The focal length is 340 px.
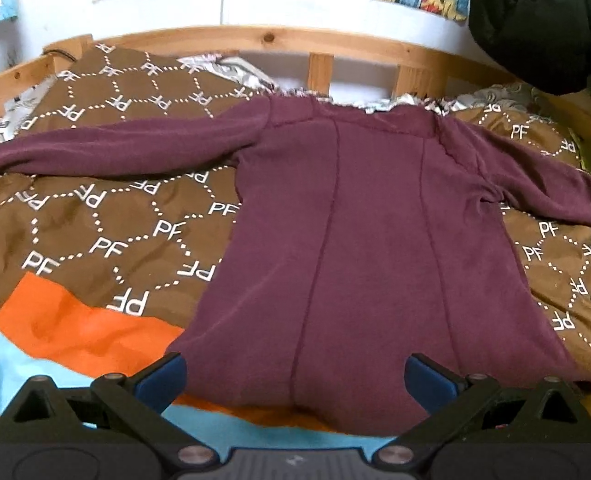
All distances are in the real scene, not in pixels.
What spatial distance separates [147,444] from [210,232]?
31.2cm

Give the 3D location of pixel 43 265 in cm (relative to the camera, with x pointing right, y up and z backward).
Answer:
(-22.5, -1.7, -24.4)

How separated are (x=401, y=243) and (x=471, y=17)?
0.447 metres

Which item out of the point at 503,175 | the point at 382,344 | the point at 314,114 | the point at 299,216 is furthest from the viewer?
the point at 314,114

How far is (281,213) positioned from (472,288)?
0.735 ft

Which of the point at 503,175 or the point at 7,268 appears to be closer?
the point at 7,268

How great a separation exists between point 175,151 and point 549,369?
0.473 m

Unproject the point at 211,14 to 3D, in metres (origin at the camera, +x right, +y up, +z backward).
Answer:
(-0.177, 0.486, -0.596)

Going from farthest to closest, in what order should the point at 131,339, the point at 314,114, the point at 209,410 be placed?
1. the point at 314,114
2. the point at 131,339
3. the point at 209,410

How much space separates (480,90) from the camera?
1.980 ft

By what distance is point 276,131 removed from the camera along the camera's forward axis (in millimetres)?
467

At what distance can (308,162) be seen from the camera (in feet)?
1.497

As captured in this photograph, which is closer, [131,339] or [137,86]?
[131,339]

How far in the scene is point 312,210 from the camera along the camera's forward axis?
0.396m

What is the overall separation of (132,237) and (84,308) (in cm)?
9.9

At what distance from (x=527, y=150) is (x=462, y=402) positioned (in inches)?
19.75

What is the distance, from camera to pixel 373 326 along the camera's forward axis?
28.0 cm

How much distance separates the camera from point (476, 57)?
26.22 inches

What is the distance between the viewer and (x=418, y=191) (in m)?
0.441

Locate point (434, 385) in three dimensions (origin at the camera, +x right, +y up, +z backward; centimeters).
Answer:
(4.9, -5.0, -10.3)

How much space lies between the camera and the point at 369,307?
29.7cm

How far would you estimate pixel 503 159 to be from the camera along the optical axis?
0.457 metres
